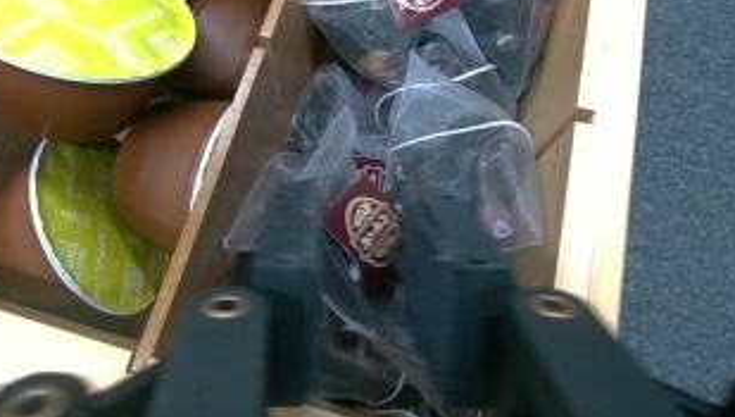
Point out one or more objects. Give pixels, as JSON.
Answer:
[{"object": "tea bag", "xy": [367, 232]}]

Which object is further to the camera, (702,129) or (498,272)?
(702,129)

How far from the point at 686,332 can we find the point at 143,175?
99.3 centimetres

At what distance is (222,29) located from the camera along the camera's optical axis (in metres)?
0.132

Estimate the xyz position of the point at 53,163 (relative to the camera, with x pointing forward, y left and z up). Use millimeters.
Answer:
(117, 75, 11)

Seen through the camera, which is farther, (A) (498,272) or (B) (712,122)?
(B) (712,122)

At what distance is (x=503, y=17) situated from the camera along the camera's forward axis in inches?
5.44

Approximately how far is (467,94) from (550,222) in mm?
38

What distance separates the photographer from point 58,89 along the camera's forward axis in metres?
0.098

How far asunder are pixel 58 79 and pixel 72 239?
4.2 centimetres

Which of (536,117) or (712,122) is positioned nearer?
(536,117)

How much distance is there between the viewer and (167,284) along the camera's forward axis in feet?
0.307

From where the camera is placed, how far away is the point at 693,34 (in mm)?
1068

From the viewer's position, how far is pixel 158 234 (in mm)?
124

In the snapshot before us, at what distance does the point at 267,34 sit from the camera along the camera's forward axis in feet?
0.362

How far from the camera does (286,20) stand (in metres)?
0.119

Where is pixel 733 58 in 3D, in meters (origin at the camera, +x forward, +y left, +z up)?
(1.057, -0.702, 0.291)

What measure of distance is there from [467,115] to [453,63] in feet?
0.077
